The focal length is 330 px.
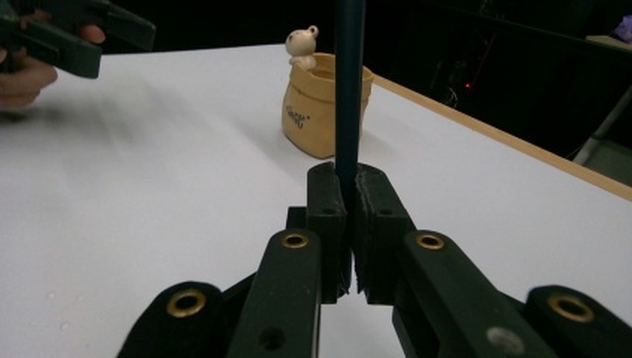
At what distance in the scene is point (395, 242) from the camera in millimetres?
74

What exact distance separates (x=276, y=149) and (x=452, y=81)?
184.8 cm

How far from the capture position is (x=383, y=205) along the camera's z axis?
0.078m

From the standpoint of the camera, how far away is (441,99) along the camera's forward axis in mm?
1889

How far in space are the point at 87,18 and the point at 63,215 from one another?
0.557 ft

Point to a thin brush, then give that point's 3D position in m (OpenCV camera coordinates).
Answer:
(348,82), at (0.008, -0.025, 0.084)

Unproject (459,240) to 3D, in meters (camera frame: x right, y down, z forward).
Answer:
(0.107, 0.046, 0.240)

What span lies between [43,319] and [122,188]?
0.103 meters

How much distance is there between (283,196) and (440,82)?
1850 millimetres

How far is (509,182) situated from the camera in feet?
1.048

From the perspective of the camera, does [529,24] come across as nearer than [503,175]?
No

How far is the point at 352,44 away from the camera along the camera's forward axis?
0.080 metres

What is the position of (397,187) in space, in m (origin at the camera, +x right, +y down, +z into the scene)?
(0.072, 0.007, 0.287)

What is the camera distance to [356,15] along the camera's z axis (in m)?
0.080

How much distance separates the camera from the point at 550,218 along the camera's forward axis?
0.279 m

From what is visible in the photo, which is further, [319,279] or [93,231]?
[93,231]

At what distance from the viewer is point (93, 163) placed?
10.13 inches
